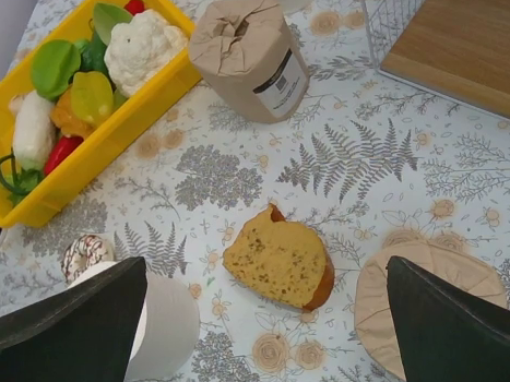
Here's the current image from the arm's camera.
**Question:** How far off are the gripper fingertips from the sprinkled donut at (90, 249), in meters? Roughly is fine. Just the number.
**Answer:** 0.44

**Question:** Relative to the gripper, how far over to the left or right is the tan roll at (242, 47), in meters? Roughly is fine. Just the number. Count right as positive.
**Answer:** -0.03

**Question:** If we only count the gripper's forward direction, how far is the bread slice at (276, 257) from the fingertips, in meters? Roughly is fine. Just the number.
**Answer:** 0.17

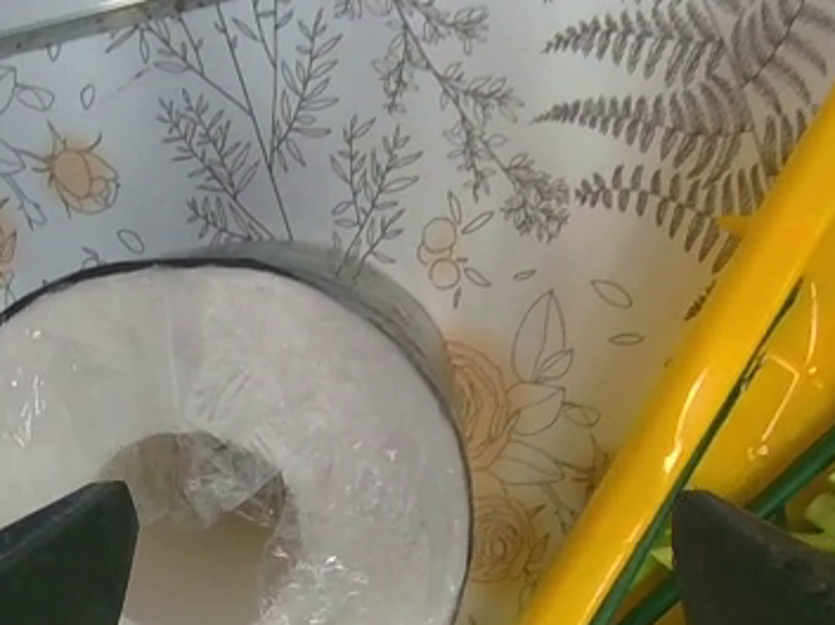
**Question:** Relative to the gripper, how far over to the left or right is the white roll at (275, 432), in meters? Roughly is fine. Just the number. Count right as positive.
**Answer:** -0.02

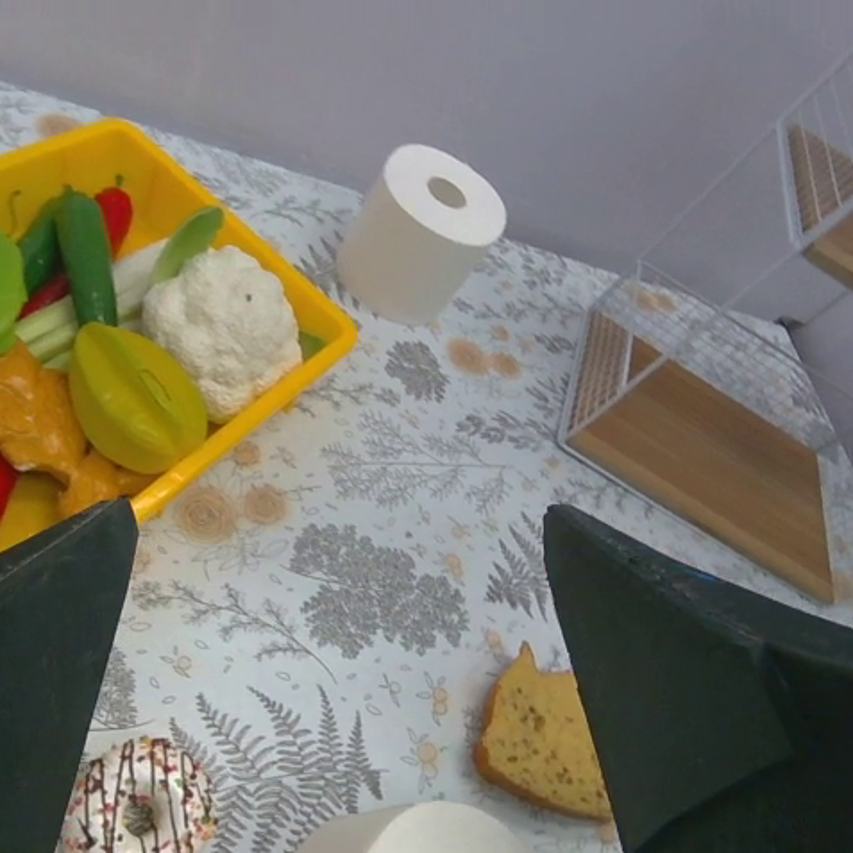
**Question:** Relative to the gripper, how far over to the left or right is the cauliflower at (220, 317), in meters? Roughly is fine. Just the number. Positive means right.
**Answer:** -0.07

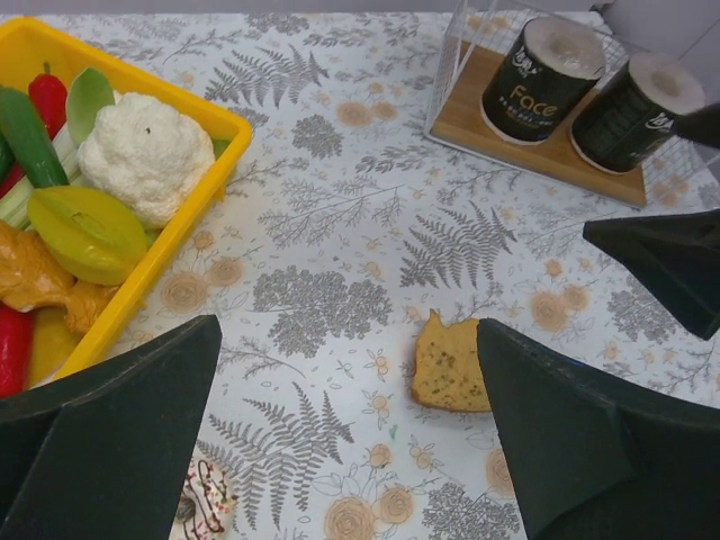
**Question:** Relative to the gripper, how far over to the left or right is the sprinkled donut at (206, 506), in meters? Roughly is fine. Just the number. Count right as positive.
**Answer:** -0.10

